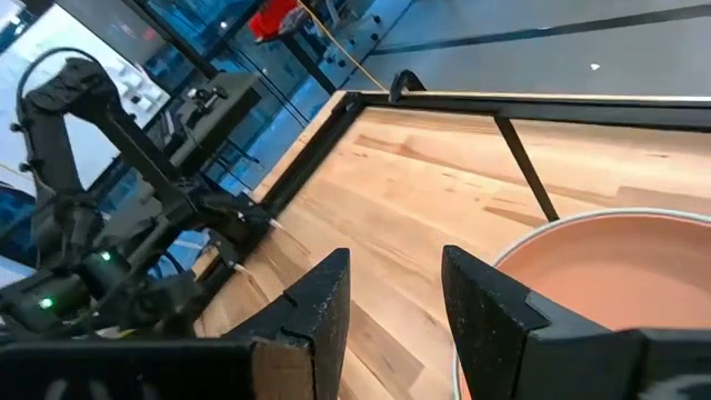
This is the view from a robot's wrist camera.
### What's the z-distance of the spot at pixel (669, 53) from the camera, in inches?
54.3 inches.

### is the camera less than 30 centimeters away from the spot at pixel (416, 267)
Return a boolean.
False

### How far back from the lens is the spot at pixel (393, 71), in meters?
2.786 meters.

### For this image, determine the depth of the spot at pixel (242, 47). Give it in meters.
3.207 meters.

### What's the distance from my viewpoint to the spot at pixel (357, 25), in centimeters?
339.3 centimeters.

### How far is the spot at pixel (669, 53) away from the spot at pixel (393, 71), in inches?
68.9 inches.

